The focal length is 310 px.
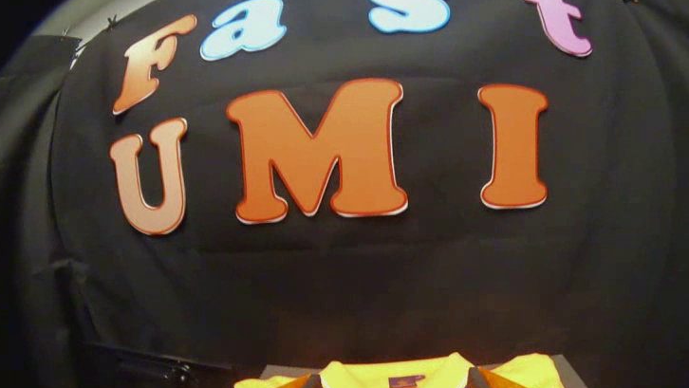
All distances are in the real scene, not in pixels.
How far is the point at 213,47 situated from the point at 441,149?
20.22 inches

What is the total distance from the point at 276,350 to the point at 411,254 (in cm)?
38.6

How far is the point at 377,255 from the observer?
0.529 m

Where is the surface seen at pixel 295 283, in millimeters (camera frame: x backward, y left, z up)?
(-564, 97, -189)

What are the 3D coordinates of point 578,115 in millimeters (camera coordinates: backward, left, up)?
(-447, -417, 198)

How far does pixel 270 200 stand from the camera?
54.7 cm

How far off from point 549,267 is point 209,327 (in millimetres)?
749

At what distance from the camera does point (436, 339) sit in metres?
0.522

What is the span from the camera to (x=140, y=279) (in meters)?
0.645

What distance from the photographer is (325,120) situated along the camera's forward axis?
0.512m

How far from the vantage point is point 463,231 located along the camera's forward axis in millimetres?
497

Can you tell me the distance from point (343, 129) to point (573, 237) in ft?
1.548

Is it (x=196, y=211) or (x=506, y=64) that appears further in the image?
(x=196, y=211)

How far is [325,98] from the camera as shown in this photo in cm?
50.8

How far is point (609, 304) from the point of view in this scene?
44.3cm

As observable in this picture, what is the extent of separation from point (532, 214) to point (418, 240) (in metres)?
0.212

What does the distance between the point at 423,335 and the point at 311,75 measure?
23.20 inches

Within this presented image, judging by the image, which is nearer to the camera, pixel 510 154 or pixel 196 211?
pixel 510 154

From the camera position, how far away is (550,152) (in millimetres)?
461

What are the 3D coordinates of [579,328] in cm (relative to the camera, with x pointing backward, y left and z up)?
(-45.9, -49.5, -30.8)
